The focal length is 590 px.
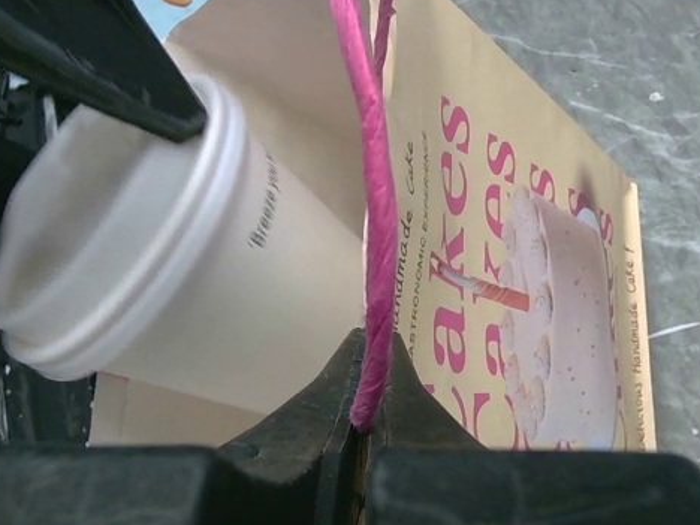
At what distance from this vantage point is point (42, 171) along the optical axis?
17.0 centimetres

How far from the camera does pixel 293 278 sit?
160 millimetres

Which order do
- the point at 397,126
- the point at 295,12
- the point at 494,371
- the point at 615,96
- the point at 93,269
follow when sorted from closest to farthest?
1. the point at 93,269
2. the point at 397,126
3. the point at 494,371
4. the point at 295,12
5. the point at 615,96

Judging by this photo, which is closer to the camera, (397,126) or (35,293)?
(35,293)

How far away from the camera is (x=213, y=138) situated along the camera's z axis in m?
0.14

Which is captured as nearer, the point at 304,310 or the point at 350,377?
the point at 350,377

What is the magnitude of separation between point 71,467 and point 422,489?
20 mm

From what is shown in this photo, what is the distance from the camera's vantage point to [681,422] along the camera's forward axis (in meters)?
0.38

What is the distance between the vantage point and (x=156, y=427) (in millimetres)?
228

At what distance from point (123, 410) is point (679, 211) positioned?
1.309ft

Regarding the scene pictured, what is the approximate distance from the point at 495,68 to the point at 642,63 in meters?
0.31

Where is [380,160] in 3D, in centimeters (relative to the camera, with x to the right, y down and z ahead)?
(0.5, -1.7, 9.9)

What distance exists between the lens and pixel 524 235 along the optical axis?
0.740 feet

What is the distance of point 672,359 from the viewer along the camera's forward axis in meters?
0.39

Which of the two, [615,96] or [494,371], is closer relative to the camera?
[494,371]

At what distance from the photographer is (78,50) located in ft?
0.38

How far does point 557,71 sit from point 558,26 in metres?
0.04

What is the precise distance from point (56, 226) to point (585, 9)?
18.64 inches

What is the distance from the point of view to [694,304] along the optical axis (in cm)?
40.3

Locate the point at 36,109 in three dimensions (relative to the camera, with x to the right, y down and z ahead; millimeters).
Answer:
(-252, -123, 494)

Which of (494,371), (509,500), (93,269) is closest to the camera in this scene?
(509,500)

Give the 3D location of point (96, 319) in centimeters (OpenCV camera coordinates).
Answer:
(-5.4, 1.2, 13.0)

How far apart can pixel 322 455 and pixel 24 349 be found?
0.329 feet
